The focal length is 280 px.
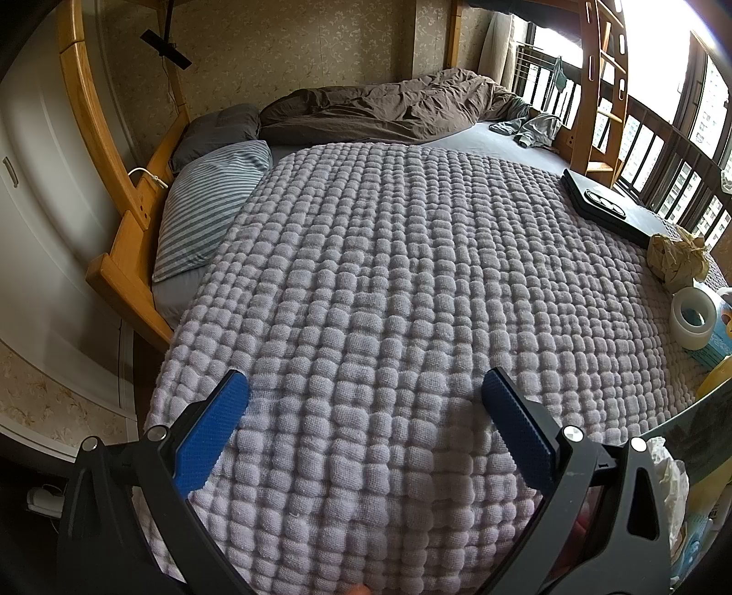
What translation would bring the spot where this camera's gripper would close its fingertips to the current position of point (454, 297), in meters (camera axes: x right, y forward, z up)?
(0.045, 0.002, 0.035)

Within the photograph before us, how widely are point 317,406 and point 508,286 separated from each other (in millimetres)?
111

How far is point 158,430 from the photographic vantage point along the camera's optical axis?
62mm

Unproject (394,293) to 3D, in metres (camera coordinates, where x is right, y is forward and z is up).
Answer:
(0.015, 0.134, 0.002)

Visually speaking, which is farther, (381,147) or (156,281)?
(156,281)

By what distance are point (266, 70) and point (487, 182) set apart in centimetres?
199.3

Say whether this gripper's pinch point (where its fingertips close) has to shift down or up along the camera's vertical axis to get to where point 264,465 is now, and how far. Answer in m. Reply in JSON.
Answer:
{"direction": "down", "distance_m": 0.029}

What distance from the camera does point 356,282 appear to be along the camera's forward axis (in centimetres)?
13.8

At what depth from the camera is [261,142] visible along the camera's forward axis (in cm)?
94.7

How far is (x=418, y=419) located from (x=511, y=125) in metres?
1.80

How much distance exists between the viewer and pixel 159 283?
604mm

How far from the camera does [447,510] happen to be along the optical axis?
0.08 metres

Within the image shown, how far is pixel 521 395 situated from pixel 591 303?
0.10 m

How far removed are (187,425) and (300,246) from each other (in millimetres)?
112

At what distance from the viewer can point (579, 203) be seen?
17.5cm

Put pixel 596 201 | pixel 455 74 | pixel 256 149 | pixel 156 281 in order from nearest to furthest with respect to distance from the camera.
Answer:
pixel 596 201 < pixel 156 281 < pixel 256 149 < pixel 455 74

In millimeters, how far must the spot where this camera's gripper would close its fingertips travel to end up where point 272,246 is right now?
86

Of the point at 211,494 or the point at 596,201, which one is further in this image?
the point at 596,201

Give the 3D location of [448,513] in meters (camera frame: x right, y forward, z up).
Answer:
(0.031, 0.078, -0.079)

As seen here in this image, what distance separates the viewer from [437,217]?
167mm

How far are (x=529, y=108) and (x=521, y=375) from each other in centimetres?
185.6

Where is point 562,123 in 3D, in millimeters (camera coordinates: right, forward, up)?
(1118, 1053, 979)

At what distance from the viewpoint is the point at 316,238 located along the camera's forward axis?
15.7 cm

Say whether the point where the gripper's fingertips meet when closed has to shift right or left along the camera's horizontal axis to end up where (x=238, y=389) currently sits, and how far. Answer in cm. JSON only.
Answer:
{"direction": "left", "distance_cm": 4.8}

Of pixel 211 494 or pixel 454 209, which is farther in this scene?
pixel 454 209

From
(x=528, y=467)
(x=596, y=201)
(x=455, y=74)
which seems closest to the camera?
(x=528, y=467)

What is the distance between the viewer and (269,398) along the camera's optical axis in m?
0.10
